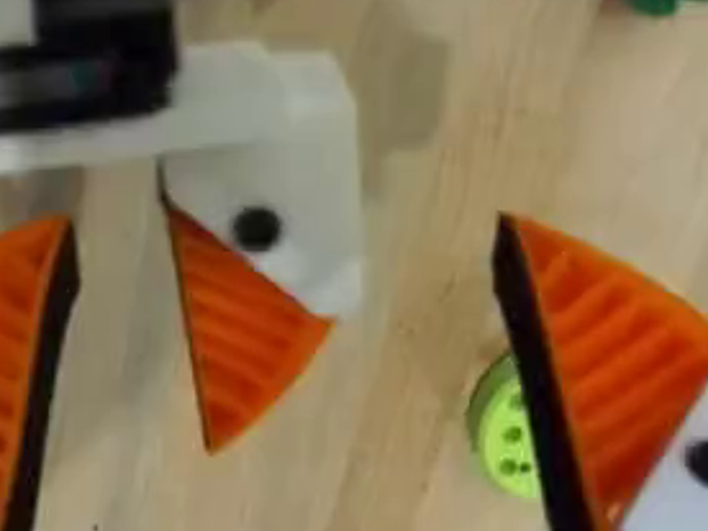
Report the depth value at the surface at (250, 109). Round it. -> 17 cm
Please report the distance between the lens and the surface at (201, 221). Round it. -> 20 cm
Looking at this photo, what's the depth of the surface at (21, 209)? Round it. -> 37 cm
Estimate the extra distance from the camera to the surface at (434, 429) compared with the surface at (283, 134). Round it. -> 28 cm
i need the depth for the surface at (265, 378)
Round it. -> 22 cm
The surface at (637, 260) is how far from the camera? Round it. -> 44 cm
